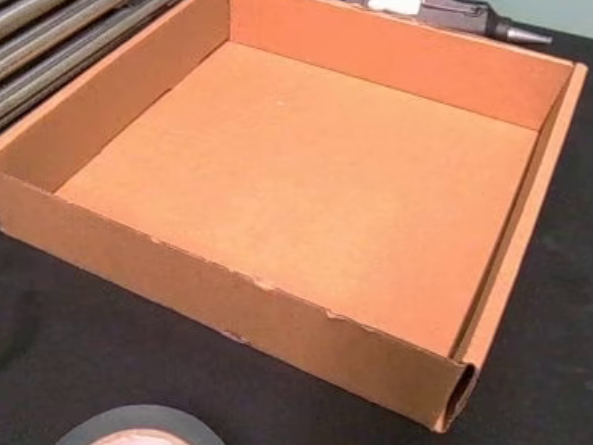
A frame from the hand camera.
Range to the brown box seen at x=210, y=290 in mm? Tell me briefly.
Roughly 218mm from the viewpoint.
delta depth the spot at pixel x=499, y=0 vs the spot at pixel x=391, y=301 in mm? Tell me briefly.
The gap is 186mm.
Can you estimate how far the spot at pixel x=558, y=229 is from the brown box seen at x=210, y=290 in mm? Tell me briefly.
About 165mm, straight-line.
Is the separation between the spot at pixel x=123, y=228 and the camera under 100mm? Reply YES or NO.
NO.
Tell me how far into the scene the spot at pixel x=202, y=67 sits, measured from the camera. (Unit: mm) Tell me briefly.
About 370mm from the camera.
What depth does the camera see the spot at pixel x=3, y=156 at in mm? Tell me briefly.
Maybe 246mm.
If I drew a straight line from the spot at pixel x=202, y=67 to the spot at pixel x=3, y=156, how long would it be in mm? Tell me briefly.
About 152mm, straight-line.
